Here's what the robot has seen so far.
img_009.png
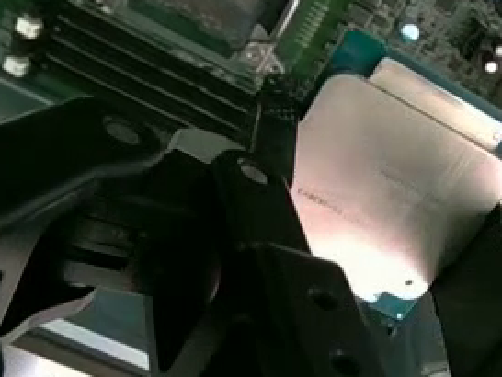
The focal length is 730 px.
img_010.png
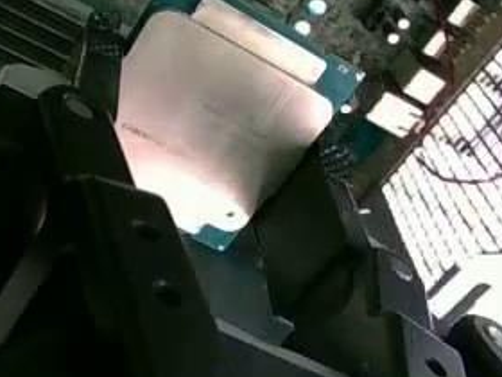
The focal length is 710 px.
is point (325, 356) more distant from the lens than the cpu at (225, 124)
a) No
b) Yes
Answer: a
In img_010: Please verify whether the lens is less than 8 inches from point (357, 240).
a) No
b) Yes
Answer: b
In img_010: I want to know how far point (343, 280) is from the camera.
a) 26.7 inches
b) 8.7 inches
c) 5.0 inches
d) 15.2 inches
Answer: c
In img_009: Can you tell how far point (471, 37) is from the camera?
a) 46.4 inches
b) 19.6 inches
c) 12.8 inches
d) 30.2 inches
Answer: c
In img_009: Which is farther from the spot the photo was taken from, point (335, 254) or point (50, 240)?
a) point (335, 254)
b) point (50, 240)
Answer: a
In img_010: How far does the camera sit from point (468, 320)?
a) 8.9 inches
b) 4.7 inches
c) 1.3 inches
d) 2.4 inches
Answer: b
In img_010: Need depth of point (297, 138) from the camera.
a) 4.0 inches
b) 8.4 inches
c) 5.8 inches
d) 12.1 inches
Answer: c
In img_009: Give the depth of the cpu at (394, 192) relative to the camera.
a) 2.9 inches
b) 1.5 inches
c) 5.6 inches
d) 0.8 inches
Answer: c
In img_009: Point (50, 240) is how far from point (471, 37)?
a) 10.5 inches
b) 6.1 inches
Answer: a
